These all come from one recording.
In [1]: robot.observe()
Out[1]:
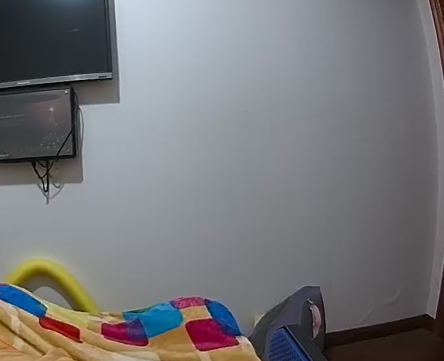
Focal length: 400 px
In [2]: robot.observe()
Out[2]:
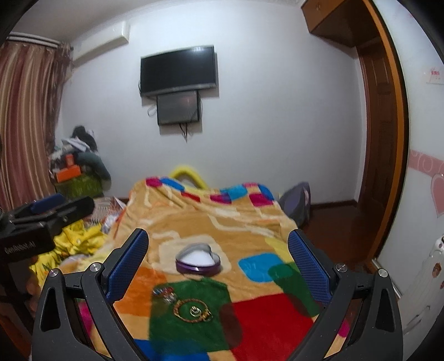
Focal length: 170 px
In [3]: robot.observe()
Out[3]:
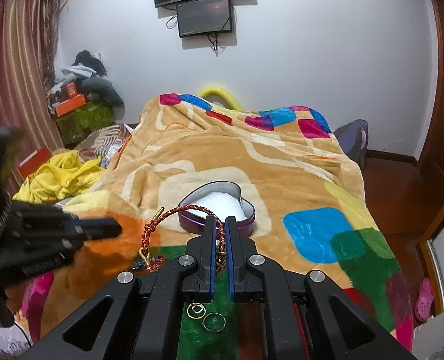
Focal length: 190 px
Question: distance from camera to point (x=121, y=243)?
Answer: 0.21 metres

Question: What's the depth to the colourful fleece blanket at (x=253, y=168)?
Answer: 0.36 metres

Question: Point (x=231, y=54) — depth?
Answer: 1.17 metres

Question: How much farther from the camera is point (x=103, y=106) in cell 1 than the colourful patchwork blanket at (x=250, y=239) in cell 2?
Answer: 1.09 metres

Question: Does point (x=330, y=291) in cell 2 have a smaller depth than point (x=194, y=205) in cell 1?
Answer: yep

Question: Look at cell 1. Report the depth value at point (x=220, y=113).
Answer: 1.68 metres

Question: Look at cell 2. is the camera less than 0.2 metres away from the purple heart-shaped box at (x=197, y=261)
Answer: nope

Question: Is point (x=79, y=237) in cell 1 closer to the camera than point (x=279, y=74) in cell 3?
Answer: nope

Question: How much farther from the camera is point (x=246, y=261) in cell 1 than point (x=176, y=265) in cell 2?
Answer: 1.39 metres

